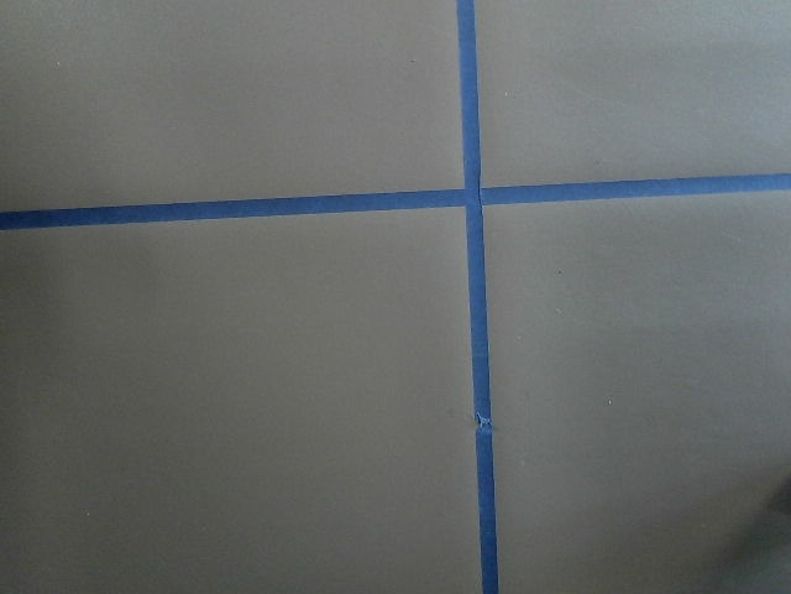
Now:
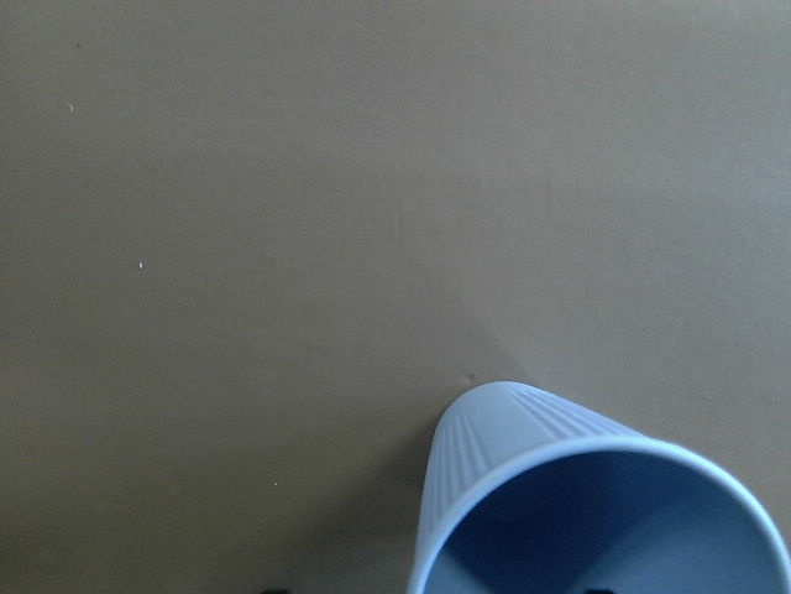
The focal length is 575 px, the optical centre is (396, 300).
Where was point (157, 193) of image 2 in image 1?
[611, 357]
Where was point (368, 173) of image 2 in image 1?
[740, 324]
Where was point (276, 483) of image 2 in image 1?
[702, 526]
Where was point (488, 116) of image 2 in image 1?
out of view
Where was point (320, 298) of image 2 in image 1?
[718, 406]
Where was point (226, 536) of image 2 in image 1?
[674, 565]
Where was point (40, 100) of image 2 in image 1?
[532, 310]
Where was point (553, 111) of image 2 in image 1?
out of view
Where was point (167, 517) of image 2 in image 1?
[636, 560]
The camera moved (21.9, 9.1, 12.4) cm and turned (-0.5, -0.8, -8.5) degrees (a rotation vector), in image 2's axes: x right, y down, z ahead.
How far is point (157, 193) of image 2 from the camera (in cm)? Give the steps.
Match in image 1: (611, 357)
Lens distortion: small
Corrected for the turn = (611, 357) rotated by (0.5, 0.8, 8.5) degrees = (609, 384)
Parallax in x = 609 - 157 = 452 px
Pixels from centre = 609 - 396 = 213 px
Depth = (focal length * move right - pixels from centre * move ahead) / parallax = (575 * 21.9 - 213 * 12.4) / 452 = (12592.5 - 2641.2) / 452 = 9951.3 / 452 = 22.0 cm
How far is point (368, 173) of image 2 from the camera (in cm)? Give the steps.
Match in image 1: (740, 324)
Lens distortion: small
Corrected for the turn = (740, 324) rotated by (0.5, 0.8, 8.5) degrees = (744, 371)
Parallax in x = 744 - 368 = 376 px
Pixels from centre = 744 - 396 = 348 px
Depth = (focal length * move right - pixels from centre * move ahead) / parallax = (575 * 21.9 - 348 * 12.4) / 376 = (12592.5 - 4315.2) / 376 = 8277.3 / 376 = 22.0 cm
